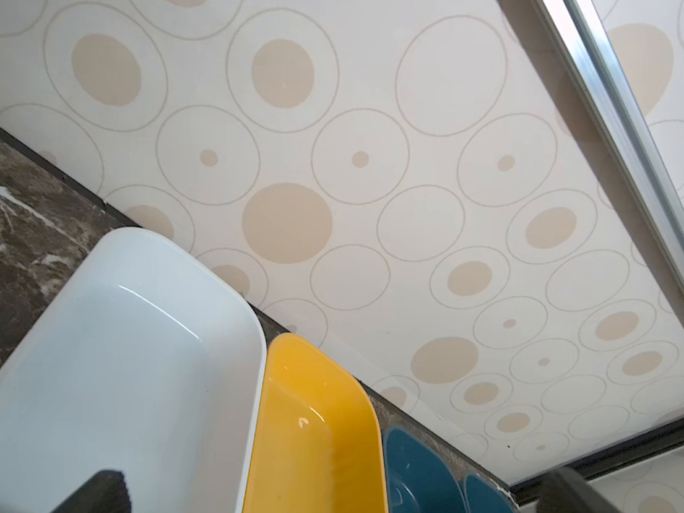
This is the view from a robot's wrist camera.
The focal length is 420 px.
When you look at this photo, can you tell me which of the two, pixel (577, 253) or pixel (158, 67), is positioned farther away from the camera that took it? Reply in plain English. Pixel (577, 253) is further.
